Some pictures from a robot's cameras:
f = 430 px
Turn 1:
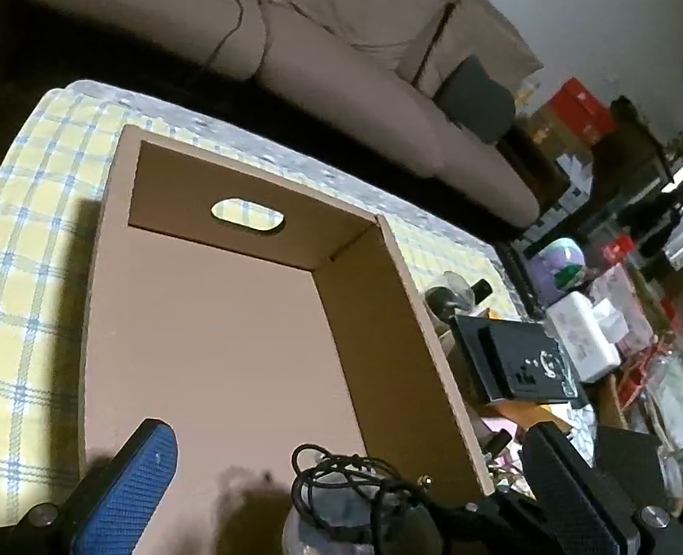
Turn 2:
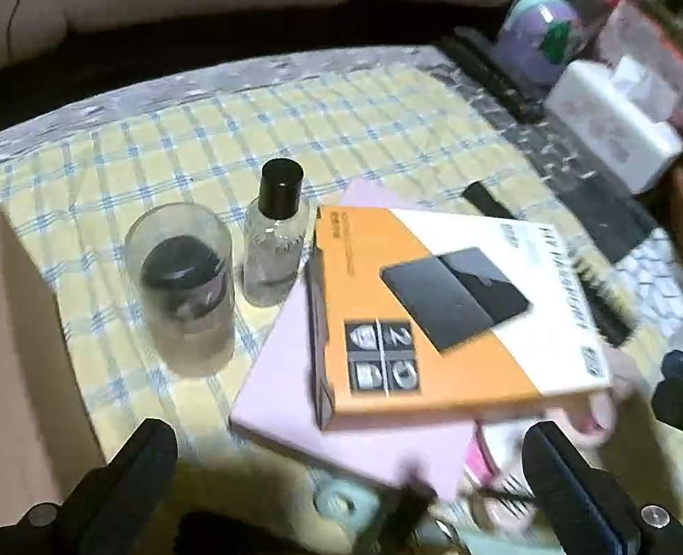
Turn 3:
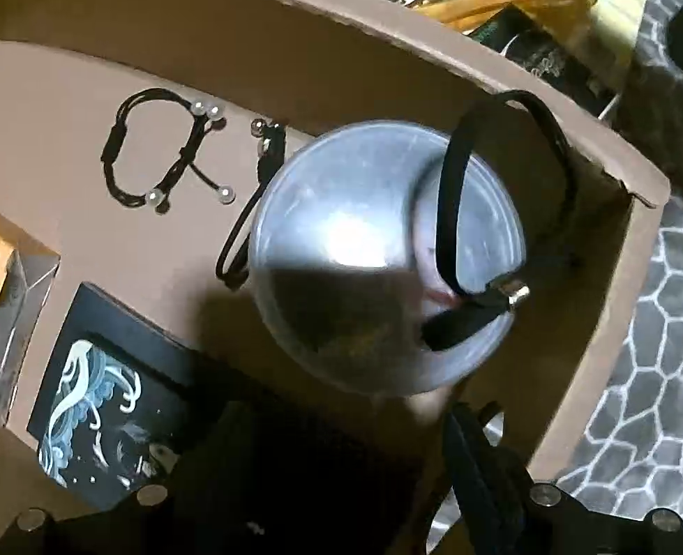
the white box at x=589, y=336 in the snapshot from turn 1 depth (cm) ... 69.9
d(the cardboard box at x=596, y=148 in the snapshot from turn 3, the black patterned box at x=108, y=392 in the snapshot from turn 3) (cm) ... 20.8
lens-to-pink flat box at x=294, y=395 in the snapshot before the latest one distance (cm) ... 19.1
